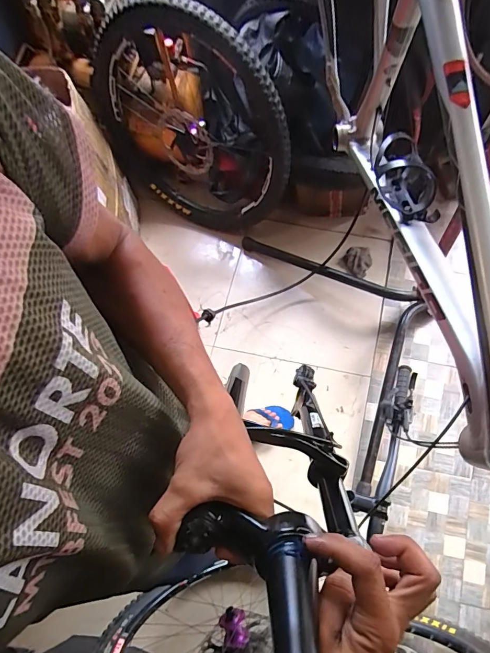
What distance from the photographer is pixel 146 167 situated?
179.1cm

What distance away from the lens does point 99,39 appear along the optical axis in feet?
4.93

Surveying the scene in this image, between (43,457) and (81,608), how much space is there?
124.8 centimetres

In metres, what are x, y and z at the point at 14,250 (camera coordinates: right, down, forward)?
(-0.122, -0.035, 0.253)

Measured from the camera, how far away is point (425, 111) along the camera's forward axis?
1533mm

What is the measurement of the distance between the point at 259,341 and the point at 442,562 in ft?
3.26

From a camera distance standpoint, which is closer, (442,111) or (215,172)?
(442,111)

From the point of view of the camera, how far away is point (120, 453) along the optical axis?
344 millimetres

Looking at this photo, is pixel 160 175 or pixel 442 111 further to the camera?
pixel 160 175

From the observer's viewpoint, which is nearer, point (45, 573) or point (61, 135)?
point (45, 573)

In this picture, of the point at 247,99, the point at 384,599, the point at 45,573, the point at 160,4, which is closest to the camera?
the point at 384,599

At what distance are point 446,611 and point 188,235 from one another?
5.555ft

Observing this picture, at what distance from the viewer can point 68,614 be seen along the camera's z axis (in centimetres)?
116.4

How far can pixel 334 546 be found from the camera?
0.824ft

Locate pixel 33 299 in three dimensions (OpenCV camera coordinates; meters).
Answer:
(-0.116, -0.009, 0.255)

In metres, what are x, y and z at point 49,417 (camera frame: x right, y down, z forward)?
(-0.119, 0.062, 0.263)

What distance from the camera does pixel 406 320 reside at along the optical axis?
1409 millimetres

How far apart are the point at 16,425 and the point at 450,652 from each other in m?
1.44

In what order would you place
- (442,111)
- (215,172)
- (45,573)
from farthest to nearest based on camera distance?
(215,172) → (442,111) → (45,573)

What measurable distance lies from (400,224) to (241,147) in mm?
999

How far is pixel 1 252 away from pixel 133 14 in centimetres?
137.8

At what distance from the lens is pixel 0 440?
238mm

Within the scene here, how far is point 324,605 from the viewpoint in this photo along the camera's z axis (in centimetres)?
24.4
